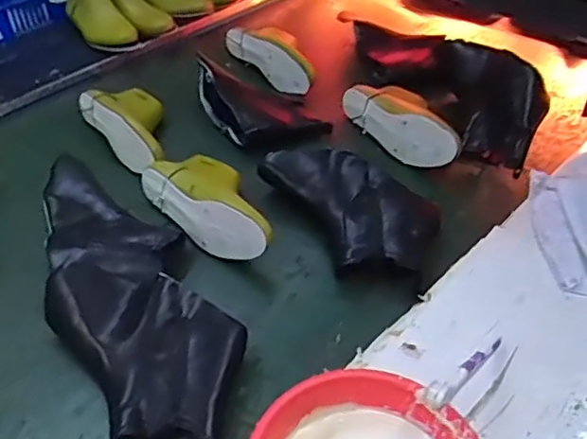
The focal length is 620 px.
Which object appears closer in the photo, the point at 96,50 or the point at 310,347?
the point at 310,347

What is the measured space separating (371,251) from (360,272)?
2.9 cm

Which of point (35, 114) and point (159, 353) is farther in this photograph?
point (35, 114)

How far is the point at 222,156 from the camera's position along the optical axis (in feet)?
3.239

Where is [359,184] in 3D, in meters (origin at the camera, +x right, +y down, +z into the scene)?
(0.086, -0.047, 0.810)

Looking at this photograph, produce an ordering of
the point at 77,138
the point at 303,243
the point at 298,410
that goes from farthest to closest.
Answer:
the point at 77,138 > the point at 303,243 > the point at 298,410

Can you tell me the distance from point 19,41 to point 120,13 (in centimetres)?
23.5

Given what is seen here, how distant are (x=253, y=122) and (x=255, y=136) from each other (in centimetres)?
2.8

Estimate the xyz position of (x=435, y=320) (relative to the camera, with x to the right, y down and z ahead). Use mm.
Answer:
(156, 111, 681)

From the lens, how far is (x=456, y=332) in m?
0.673

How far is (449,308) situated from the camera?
692 millimetres

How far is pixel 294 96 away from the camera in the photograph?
3.334 ft

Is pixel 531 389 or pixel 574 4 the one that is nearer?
pixel 531 389

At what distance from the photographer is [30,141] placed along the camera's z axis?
3.421ft

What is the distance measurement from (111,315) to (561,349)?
490 millimetres

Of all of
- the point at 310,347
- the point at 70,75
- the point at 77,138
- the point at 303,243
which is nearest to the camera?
the point at 310,347

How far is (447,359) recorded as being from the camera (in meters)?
0.640

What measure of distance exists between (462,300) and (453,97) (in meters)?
0.468

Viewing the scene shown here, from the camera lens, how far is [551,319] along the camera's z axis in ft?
2.259

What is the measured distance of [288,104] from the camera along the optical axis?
3.284 ft

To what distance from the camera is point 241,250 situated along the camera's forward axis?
0.751 meters

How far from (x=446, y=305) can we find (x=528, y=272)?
11.7 cm

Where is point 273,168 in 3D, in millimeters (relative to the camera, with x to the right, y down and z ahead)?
(-28, -71, 863)
